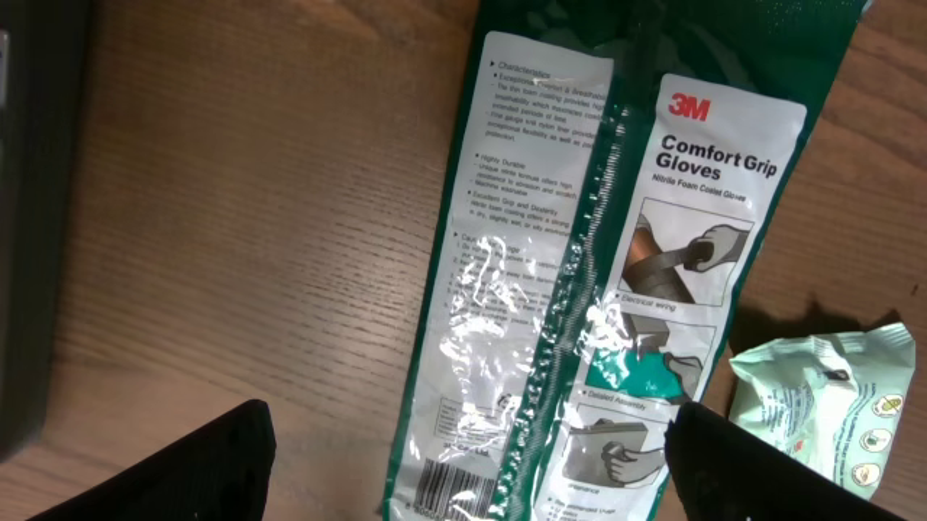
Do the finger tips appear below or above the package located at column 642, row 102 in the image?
below

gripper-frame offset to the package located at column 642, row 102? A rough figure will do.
right 7 centimetres / up 5 centimetres / forward 11 centimetres

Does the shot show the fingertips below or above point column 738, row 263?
below

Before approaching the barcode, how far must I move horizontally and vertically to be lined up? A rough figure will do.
left 1 centimetre; down 13 centimetres

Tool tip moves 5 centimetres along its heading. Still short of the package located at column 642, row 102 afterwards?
yes

